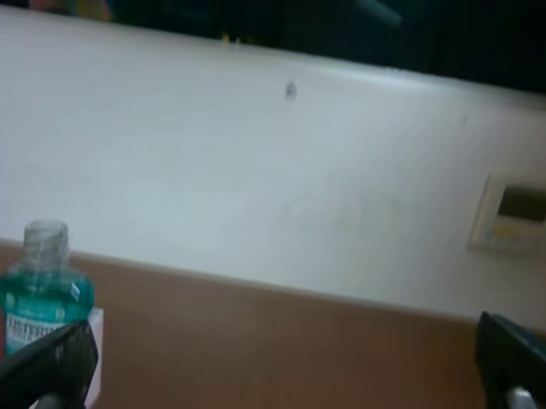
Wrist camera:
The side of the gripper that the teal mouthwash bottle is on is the left.
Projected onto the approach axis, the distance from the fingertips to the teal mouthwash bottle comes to 0.169 meters.
